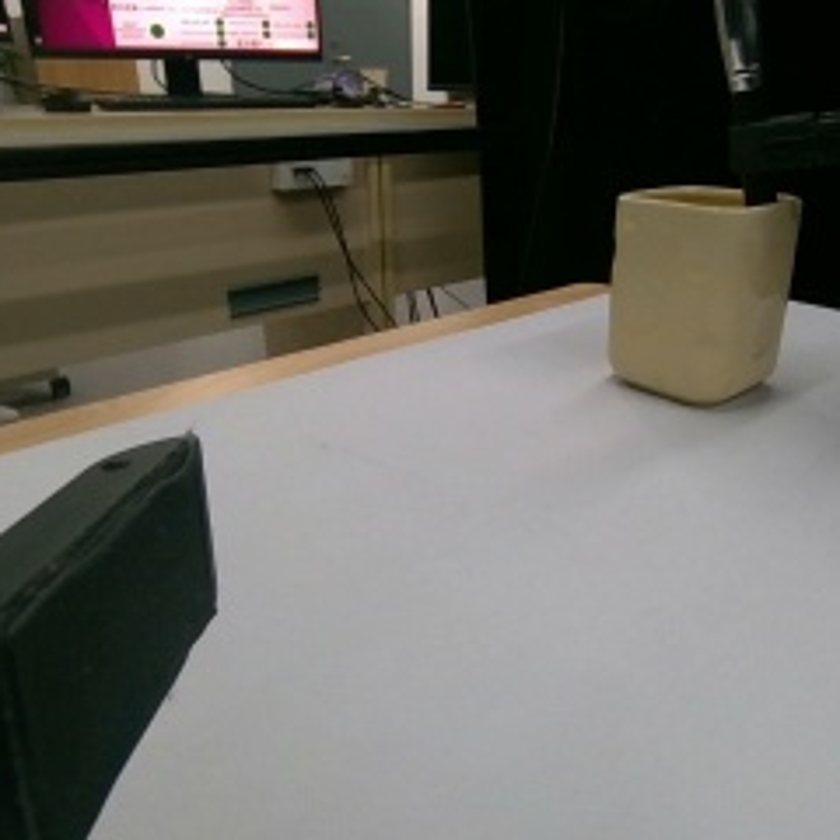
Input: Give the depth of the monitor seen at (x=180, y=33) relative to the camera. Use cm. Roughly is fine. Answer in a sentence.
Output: Measured from the camera, the monitor seen at (x=180, y=33) is 162 cm away.
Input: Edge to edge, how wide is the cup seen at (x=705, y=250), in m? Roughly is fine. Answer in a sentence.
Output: A gripper closing on the cup seen at (x=705, y=250) needs an opening of about 0.10 m.
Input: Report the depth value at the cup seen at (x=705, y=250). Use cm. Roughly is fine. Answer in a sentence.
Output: The camera is separated from the cup seen at (x=705, y=250) by 39 cm.
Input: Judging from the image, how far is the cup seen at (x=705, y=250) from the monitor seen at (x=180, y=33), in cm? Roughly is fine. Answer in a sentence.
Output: A string stretched from the cup seen at (x=705, y=250) to the monitor seen at (x=180, y=33) would measure 162 cm.
